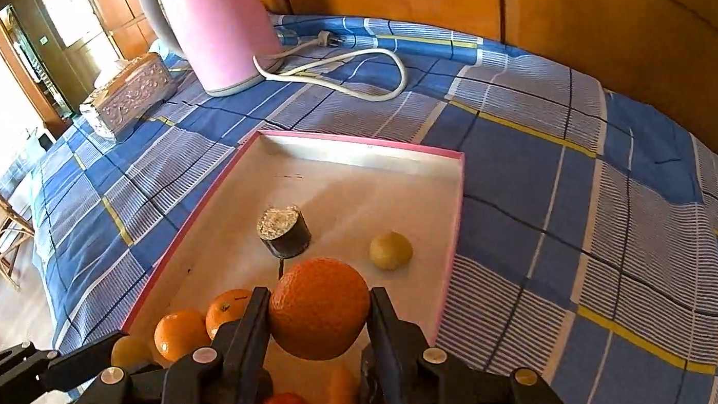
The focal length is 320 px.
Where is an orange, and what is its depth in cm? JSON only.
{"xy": [318, 307], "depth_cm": 10.0}
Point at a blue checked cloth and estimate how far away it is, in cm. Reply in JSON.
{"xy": [586, 194], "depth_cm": 19.5}
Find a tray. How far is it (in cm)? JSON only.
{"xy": [355, 189], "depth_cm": 25.2}
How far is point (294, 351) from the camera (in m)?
0.104
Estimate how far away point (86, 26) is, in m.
2.256
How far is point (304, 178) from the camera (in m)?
0.273
